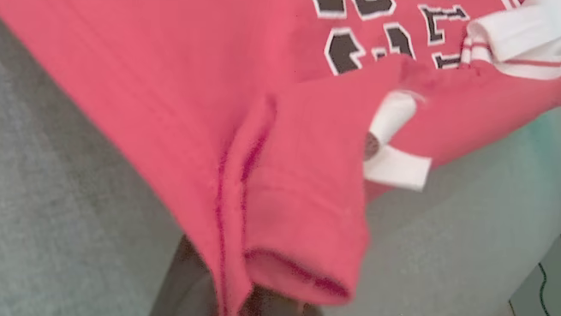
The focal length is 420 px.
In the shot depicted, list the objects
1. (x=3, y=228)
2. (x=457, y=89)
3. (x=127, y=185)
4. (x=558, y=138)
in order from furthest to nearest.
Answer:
(x=558, y=138) > (x=457, y=89) > (x=127, y=185) > (x=3, y=228)

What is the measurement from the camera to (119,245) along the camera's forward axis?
12.6 cm

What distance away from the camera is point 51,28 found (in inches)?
4.76

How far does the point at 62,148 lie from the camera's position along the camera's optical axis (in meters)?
0.121

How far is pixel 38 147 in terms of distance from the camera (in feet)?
0.381

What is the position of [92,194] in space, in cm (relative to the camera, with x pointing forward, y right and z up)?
(12.4, -5.8, -1.1)

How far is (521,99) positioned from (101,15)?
261 millimetres

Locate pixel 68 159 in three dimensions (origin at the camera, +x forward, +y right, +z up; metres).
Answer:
(0.121, -0.064, -0.001)

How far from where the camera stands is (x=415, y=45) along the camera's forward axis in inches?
9.98

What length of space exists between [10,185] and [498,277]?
0.987 feet

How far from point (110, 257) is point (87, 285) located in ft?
0.034

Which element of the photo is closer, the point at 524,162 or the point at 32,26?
the point at 32,26

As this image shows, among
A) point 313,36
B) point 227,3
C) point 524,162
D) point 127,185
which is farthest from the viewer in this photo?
point 524,162

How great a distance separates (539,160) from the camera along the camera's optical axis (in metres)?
0.380

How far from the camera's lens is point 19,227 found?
109 millimetres

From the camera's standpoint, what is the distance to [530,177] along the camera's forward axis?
360 mm

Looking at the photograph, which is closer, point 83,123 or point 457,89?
point 83,123

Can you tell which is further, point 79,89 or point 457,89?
point 457,89

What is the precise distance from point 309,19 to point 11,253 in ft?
0.498

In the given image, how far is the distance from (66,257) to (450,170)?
0.224m

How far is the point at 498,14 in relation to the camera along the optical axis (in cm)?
29.5

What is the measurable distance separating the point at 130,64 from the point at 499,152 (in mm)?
283

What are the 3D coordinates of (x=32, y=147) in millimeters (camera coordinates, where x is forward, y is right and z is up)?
(115, -73, 3)
